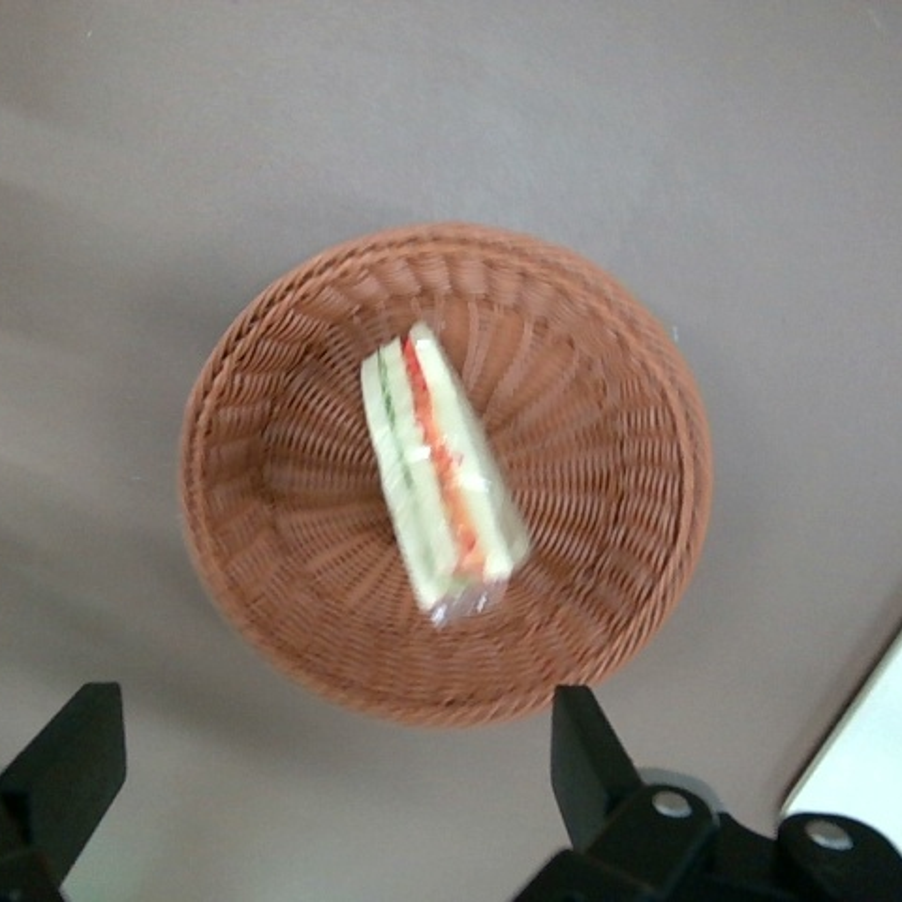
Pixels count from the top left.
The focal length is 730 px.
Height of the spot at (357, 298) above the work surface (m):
0.026
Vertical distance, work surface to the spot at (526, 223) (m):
0.000
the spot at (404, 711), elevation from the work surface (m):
0.055
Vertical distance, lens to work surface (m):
0.436
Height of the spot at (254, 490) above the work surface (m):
0.016
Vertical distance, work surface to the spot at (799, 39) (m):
0.000
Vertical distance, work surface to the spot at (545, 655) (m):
0.035
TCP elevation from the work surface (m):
0.295
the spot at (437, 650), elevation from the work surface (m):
0.022
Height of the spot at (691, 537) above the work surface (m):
0.056
